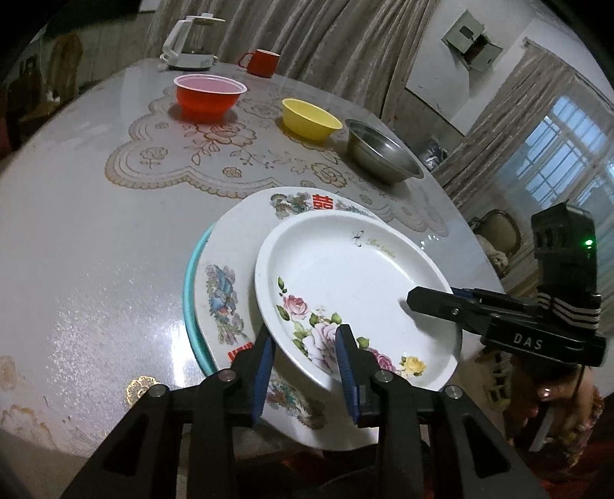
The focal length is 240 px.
The distance between the lens and the spot at pixel (153, 350) is 116mm.
Comparing the spot at pixel (178, 189) with the spot at pixel (453, 128), the nearer to the camera is the spot at pixel (178, 189).
Straight-line distance, the spot at pixel (153, 350) to the spot at pixel (178, 189): 147mm.
